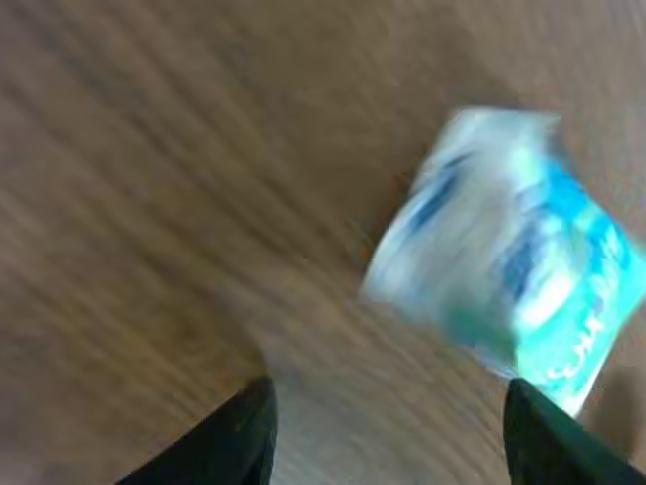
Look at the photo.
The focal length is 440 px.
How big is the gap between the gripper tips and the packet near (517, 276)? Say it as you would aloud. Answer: Four centimetres.
